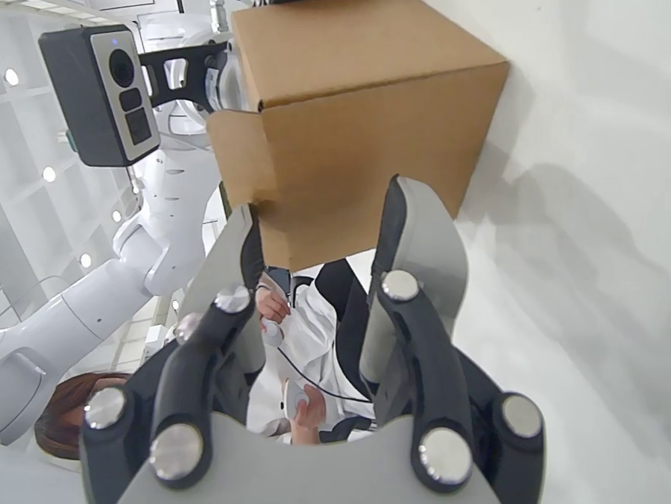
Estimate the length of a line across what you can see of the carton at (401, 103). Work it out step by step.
True size ≈ 9.7 cm
Opposite edges: (215, 155), (506, 74)
Size in pixels = √((506 - 215)² + (155 - 74)²) = 302 px
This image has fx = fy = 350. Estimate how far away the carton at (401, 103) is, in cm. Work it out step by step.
Depth = focal length · true size / size in pixels = 350 · 9.7 / 302 = 11.2 cm
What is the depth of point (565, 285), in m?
0.106
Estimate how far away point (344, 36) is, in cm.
12.3
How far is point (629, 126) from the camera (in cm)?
7.6
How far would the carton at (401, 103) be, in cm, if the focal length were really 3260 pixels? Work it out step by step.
Depth = focal length · true size / size in pixels = 3260 · 9.7 / 302 = 104.7 cm
